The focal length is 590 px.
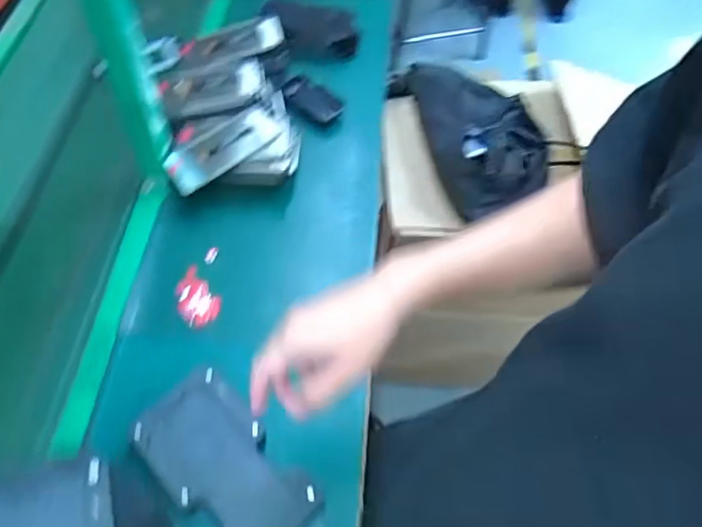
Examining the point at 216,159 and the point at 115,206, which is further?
the point at 115,206

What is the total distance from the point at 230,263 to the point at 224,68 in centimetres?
31.4

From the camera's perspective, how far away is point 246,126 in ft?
2.627

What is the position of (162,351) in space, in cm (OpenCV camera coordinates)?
(-23.0, 10.6, 70.4)

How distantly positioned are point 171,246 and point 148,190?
9.5 centimetres

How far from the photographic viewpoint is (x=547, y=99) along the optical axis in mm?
1043

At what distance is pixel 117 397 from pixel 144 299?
0.417 ft

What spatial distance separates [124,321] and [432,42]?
1.715m

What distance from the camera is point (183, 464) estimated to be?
620 millimetres

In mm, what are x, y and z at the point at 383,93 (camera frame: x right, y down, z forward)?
(53, -294, 1003)

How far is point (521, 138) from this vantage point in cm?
87.7

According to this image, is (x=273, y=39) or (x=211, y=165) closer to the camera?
(x=211, y=165)

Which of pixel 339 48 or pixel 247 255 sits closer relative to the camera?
pixel 247 255

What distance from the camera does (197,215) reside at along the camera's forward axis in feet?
2.568

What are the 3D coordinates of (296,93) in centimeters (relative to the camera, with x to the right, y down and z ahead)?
(-8.9, -27.8, 93.2)

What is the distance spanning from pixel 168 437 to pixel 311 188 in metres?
0.379

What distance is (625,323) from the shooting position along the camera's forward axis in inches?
11.98

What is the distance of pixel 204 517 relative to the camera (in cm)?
60.5

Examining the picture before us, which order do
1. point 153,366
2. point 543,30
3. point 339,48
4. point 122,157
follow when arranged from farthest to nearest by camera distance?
point 543,30
point 339,48
point 122,157
point 153,366

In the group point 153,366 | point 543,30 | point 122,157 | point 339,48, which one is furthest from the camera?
point 543,30

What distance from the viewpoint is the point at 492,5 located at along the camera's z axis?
2383 millimetres

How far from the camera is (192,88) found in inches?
32.59

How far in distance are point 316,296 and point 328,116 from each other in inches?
11.77
